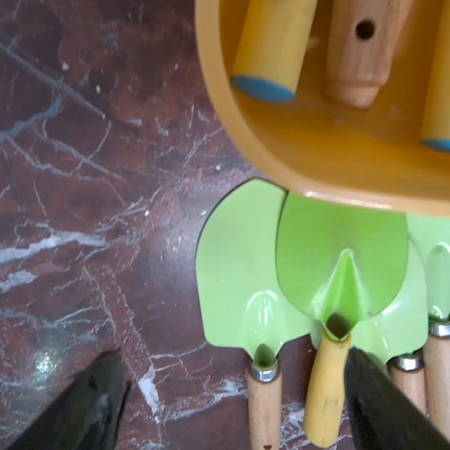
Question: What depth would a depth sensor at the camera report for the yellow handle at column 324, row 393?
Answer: Close to 19.7 cm.

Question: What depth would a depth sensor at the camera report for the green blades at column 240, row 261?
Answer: Close to 17.4 cm.

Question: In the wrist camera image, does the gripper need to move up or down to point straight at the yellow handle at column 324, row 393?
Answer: That's a move down.

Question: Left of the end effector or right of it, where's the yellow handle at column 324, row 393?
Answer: Pretty sure it's right.

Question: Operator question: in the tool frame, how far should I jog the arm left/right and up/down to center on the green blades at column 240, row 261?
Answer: You'd move 0.5 cm to the right and 2.3 cm down.

